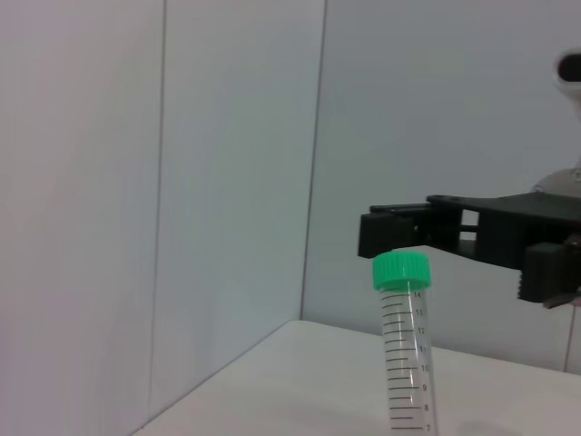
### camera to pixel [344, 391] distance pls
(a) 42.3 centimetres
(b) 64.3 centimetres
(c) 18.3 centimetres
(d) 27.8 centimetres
(b)

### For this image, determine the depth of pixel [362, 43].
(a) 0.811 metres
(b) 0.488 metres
(a)

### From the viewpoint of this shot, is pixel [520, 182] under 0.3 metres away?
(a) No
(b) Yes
(a)

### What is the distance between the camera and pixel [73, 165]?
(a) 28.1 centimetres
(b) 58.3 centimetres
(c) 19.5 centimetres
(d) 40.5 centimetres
(d)

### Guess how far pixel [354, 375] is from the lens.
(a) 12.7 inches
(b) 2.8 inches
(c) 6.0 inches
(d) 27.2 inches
(d)

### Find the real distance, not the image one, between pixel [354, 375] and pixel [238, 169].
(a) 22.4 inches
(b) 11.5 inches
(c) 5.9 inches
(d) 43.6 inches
(b)

